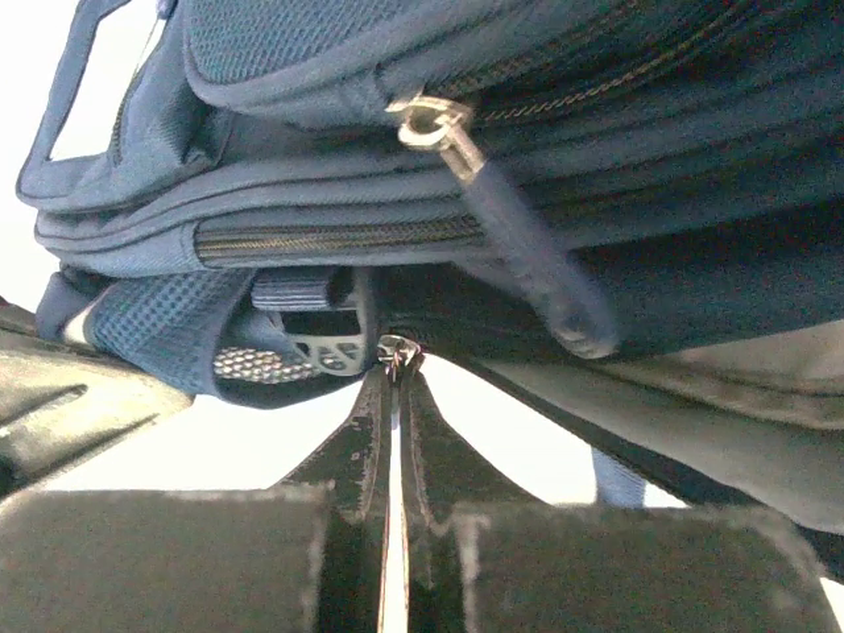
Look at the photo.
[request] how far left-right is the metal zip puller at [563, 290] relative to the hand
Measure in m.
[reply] right by 0.024 m
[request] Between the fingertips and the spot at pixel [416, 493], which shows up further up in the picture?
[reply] the fingertips
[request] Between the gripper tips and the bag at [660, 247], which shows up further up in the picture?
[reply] the bag at [660, 247]
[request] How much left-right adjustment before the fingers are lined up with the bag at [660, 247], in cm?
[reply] right by 4.2 cm
